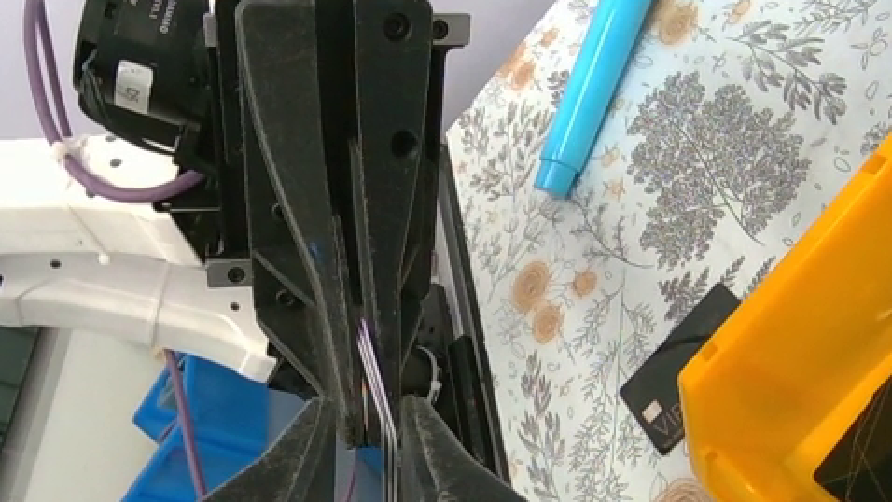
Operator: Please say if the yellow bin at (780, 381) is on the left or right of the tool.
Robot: Right.
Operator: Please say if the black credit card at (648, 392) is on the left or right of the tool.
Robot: Right.
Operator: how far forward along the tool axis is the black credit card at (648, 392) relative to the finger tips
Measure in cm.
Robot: 15.3 cm.
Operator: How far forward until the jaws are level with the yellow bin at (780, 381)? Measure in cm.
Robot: 9.4 cm.
